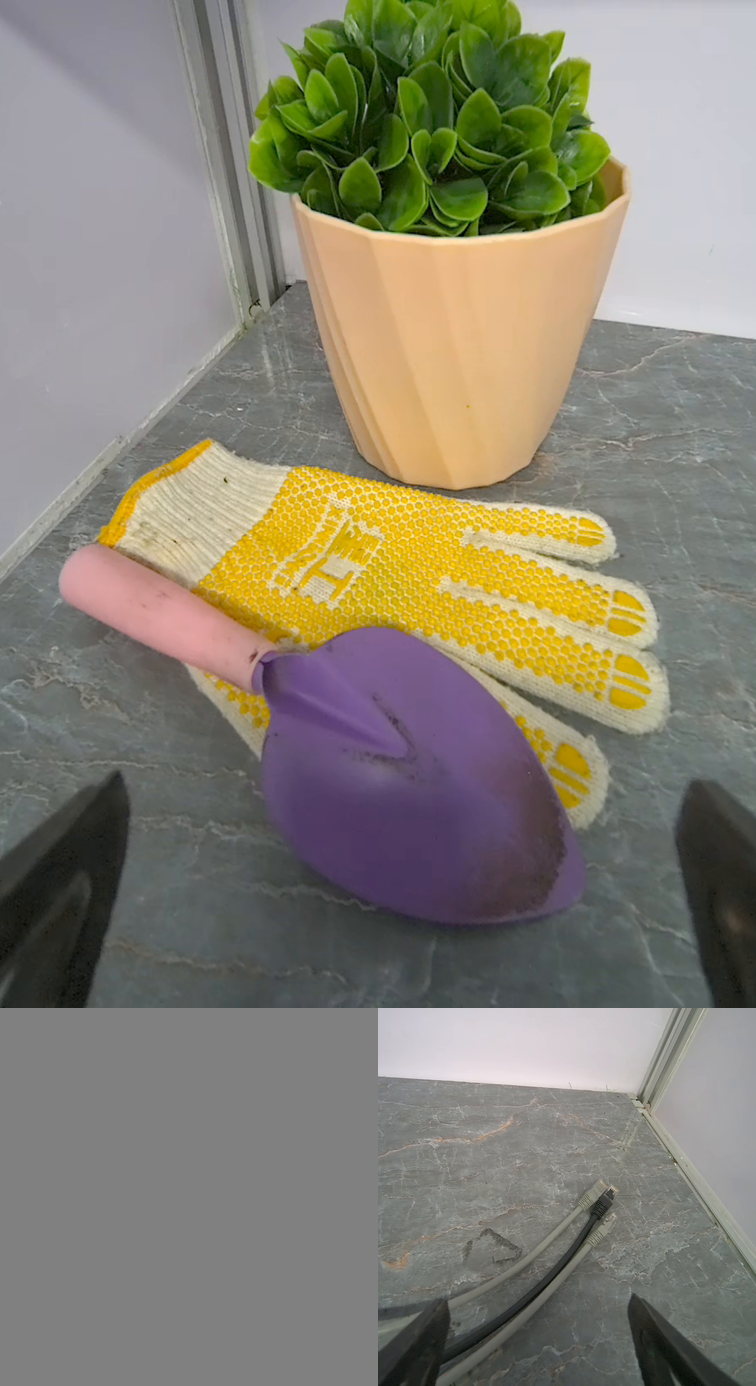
[request] distance gripper fingertips→the black plug at pixel (605, 1202)?
[reply] around 0.143 m
